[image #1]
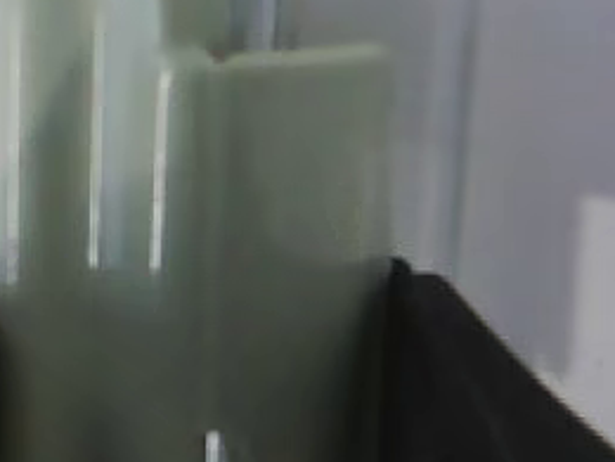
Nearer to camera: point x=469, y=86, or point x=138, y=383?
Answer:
Point x=138, y=383 is closest.
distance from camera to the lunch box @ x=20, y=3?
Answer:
It's roughly 10.0cm from the lens.
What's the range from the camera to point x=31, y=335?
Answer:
About 10.4cm.
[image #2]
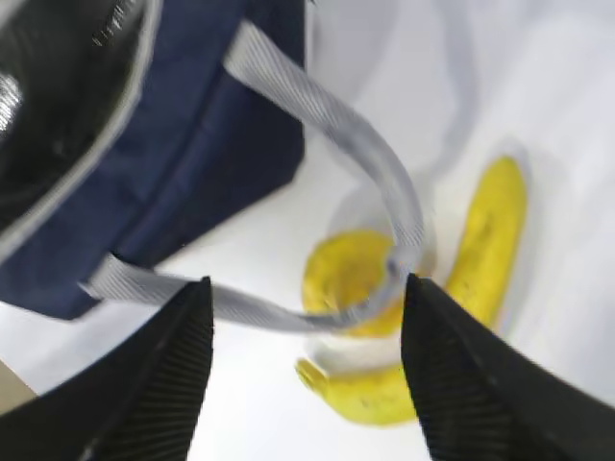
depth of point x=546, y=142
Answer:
The depth is 30.3cm.
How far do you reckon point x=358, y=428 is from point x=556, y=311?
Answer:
Looks like 15.4cm.
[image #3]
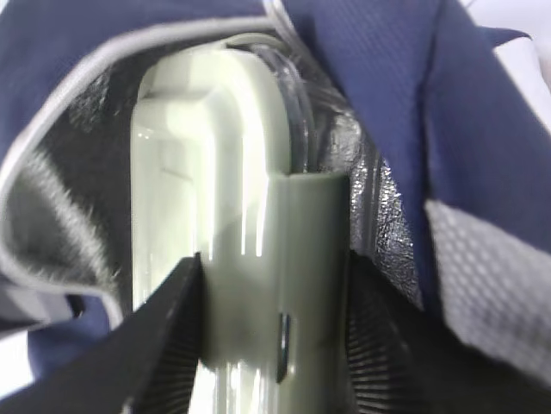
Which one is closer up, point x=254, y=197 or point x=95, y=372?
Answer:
That would be point x=95, y=372.
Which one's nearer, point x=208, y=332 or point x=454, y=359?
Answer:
Pretty sure it's point x=454, y=359.
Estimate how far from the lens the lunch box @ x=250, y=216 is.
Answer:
Around 9.5cm.
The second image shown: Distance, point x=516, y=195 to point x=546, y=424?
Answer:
Somewhere around 25.5cm.
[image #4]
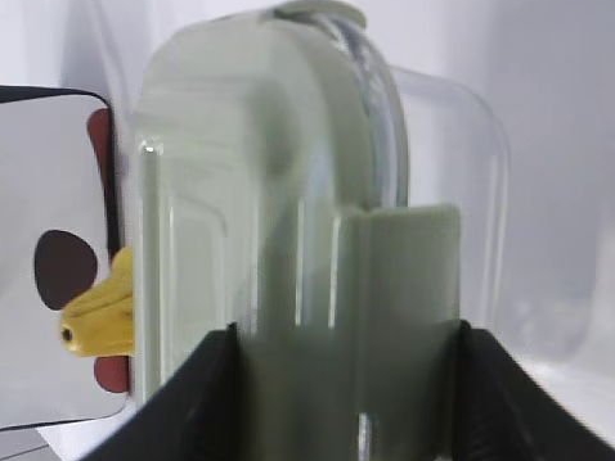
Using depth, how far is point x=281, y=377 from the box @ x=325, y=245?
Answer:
Roughly 2.4cm.
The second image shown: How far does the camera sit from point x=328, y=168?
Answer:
That's 37.1cm.
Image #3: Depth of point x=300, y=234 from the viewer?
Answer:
Its depth is about 9.2cm.
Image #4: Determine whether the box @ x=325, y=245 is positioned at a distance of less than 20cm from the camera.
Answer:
yes
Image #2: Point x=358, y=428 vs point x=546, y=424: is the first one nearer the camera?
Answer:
no
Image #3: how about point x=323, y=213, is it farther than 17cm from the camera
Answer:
no
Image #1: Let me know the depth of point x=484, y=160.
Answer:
Looks like 15.2cm.
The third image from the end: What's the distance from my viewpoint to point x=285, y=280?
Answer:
About 37.4cm.
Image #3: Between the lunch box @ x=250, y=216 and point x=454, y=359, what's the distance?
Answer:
~4.8cm
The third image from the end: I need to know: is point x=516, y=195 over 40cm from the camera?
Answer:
no
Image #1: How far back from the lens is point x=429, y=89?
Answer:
Depth: 15.6cm.
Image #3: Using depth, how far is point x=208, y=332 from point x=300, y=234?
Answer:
About 3.6cm.
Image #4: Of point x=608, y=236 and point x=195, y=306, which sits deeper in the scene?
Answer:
That would be point x=608, y=236.
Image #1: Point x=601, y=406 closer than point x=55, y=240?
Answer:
no
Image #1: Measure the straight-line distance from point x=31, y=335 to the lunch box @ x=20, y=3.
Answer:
About 3.0cm.
